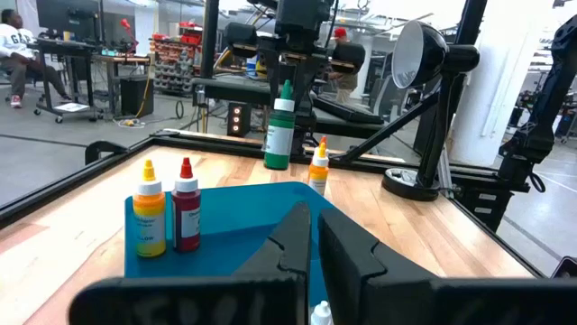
Splitting the photo down the middle, which half would be wrong to throw away if the yellow-topped bottle at [149, 204] is needed, right or left?
Left

Viewed in portrait after an anticlockwise quarter-turn, does the yellow-topped bottle at [149, 204] lie toward the top or bottom?
Bottom

